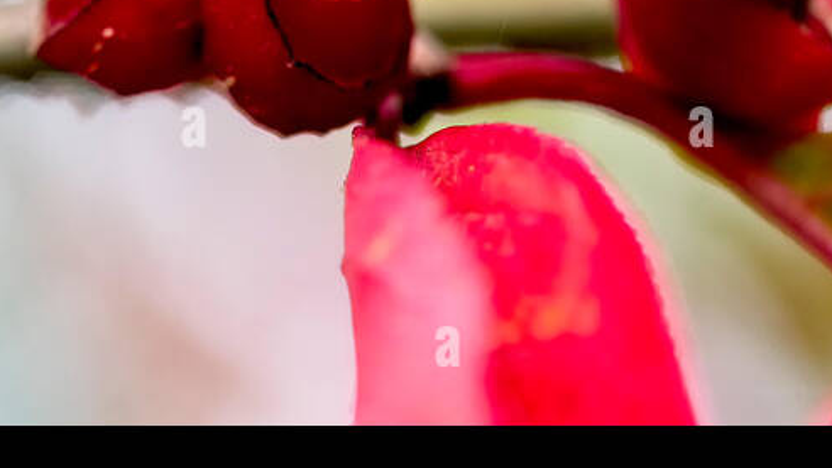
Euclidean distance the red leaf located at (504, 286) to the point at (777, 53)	0.01 m
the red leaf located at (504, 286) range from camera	0.08 m
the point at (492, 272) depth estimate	0.08 m
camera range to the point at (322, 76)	0.08 m
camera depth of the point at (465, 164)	0.08 m
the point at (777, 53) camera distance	0.09 m
